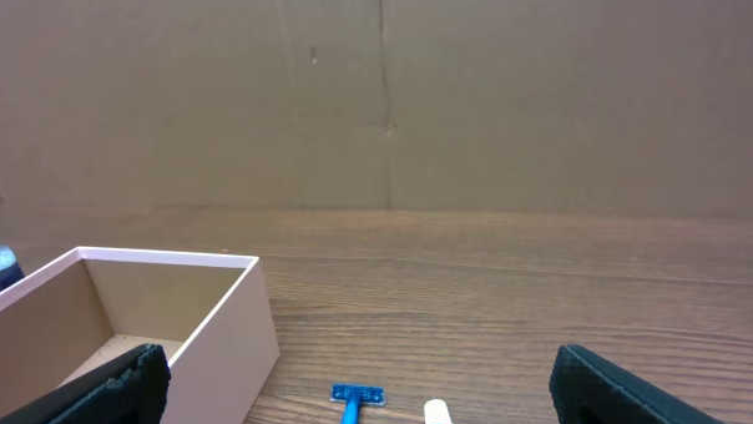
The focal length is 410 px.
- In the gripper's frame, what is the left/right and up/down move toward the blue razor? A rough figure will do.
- Right: 0 millimetres, then down: 181 millimetres
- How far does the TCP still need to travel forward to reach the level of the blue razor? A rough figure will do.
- Around 156 millimetres
